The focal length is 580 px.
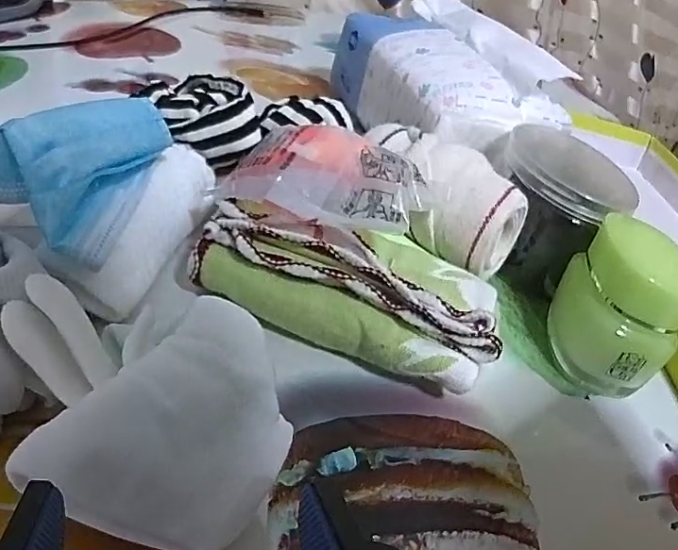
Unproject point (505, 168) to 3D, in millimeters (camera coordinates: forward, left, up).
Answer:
(264, -80, 50)

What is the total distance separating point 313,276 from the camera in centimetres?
19.4

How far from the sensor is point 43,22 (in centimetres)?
43.2

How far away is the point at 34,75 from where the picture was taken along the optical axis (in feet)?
1.127

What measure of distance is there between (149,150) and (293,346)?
9.2cm

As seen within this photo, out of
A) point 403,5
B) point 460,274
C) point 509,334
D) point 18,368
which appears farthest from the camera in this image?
point 403,5

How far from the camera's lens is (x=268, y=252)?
0.200m

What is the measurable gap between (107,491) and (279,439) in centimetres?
4.8

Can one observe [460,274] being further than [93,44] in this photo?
No

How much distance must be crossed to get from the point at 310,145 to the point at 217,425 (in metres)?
0.112

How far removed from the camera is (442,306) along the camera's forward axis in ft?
0.633

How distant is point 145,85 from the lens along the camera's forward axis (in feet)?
1.148

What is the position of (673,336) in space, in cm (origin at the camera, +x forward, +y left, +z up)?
(21.3, -14.2, -2.0)

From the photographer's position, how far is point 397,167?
0.210 m

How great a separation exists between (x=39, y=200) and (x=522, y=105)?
0.233 m

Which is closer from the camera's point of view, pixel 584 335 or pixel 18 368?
pixel 18 368

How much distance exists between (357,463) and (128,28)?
1.324 ft

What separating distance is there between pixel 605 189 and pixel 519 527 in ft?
0.505

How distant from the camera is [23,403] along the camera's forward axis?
130mm

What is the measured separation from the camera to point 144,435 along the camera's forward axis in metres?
0.124

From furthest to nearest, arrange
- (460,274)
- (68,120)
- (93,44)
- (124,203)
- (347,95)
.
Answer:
(93,44) → (347,95) → (460,274) → (124,203) → (68,120)

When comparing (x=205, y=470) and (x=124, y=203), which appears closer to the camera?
(x=205, y=470)

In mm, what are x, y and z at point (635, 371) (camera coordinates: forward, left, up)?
(219, -126, -35)
